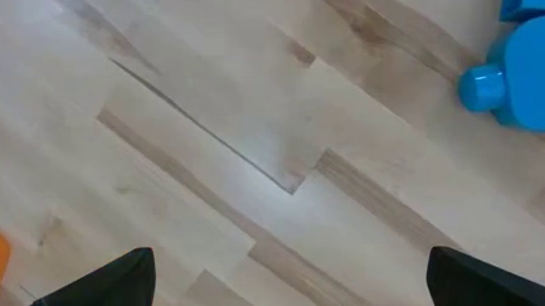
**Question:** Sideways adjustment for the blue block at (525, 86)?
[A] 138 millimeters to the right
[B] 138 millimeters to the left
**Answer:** A

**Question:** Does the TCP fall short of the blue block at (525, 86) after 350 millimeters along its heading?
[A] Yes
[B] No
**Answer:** B

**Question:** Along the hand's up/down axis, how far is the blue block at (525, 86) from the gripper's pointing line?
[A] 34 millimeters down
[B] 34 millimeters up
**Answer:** B

